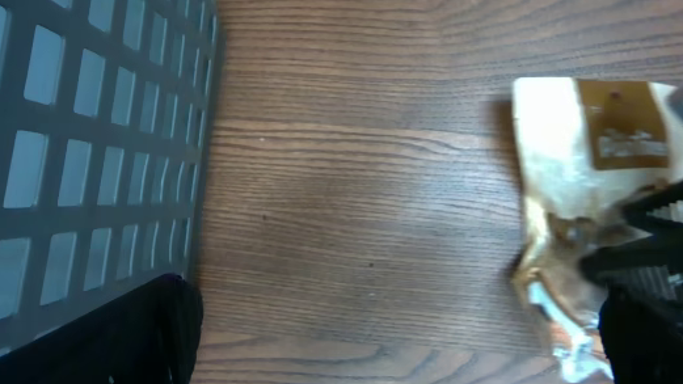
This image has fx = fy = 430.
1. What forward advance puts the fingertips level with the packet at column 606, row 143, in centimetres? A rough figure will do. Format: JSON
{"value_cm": 19}
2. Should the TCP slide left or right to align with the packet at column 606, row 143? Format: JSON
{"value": "right"}
